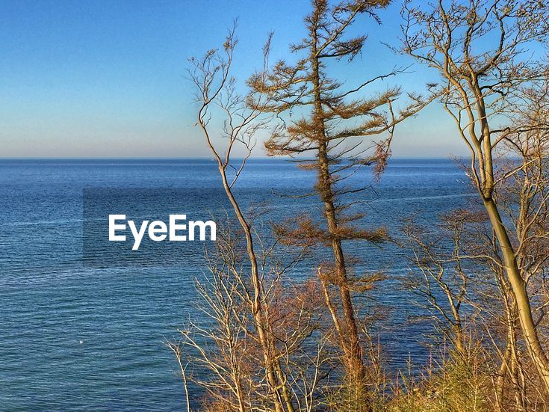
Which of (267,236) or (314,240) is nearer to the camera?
(314,240)

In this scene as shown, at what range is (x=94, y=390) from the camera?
28708 mm

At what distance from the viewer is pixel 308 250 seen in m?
21.3

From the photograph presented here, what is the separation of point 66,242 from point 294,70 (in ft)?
175

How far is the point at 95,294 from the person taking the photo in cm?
4398

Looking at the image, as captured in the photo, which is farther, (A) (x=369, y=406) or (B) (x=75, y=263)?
(B) (x=75, y=263)

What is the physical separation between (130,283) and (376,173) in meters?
32.1

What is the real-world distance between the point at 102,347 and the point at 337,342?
60.1ft

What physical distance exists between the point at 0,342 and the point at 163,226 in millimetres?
43419

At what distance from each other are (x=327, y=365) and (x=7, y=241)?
4998 cm

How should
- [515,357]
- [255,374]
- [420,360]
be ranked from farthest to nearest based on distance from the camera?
1. [420,360]
2. [255,374]
3. [515,357]

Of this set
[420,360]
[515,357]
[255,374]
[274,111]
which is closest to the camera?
[515,357]

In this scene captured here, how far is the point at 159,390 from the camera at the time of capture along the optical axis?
29.0m

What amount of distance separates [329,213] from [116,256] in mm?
42066

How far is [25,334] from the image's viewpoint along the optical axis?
35.5 meters

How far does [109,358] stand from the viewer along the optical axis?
32273 mm

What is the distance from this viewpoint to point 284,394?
16.7 meters

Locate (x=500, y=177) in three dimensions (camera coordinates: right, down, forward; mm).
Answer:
(3123, -384, 8940)

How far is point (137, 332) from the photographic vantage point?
118 feet

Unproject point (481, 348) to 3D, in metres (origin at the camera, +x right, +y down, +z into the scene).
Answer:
(4.67, 3.24, 14.46)

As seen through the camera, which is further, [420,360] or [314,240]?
[420,360]

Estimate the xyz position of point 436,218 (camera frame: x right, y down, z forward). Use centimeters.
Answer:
(1632, 135, 6466)

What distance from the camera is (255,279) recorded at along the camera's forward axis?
1707 centimetres
